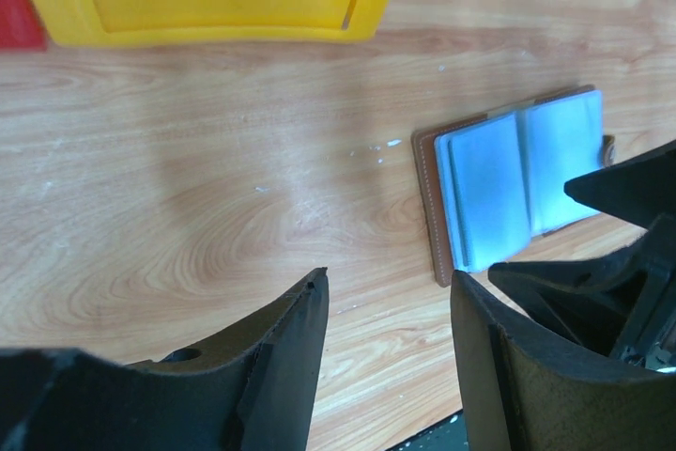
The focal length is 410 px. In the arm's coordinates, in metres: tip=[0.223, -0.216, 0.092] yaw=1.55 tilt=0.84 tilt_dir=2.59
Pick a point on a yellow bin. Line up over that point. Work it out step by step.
Yellow bin: pixel (84, 23)
Spot straight below the gripper: (311, 234)
Error right in the image ≈ -0.087 m
Error up in the image ≈ 0.084 m
Image right, in the arm's axes = (cos(yaw), sin(yaw)) = (cos(1.55), sin(1.55)) = (0.021, 1.000)
Image up, in the arm's axes = (-sin(yaw), cos(yaw)) = (-1.000, 0.021)
Move = error right · image right + error up · image up = -0.087 · (0.021, 1.000) + 0.084 · (-1.000, 0.021) = (-0.086, -0.085) m
Goal = tip + move = (0.223, -0.216) + (-0.086, -0.085) = (0.137, -0.301) m
Length of the move = √((-0.086)² + (-0.085)²) = 0.121 m
Lined up before moving (within 0.02 m)? 0.121 ≥ 0.02, so no
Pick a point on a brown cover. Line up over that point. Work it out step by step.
Brown cover: pixel (424, 136)
Spot straight below the gripper: (311, 234)
Error right in the image ≈ 0.070 m
Error up in the image ≈ 0.053 m
Image right, in the arm's axes = (cos(yaw), sin(yaw)) = (cos(1.55), sin(1.55)) = (0.021, 1.000)
Image up, in the arm's axes = (-sin(yaw), cos(yaw)) = (-1.000, 0.021)
Move = error right · image right + error up · image up = 0.070 · (0.021, 1.000) + 0.053 · (-1.000, 0.021) = (-0.052, 0.071) m
Goal = tip + move = (0.223, -0.216) + (-0.052, 0.071) = (0.171, -0.145) m
Length of the move = √((-0.052)² + 0.071²) = 0.088 m
Lined up before moving (within 0.02 m)? 0.088 ≥ 0.02, so no
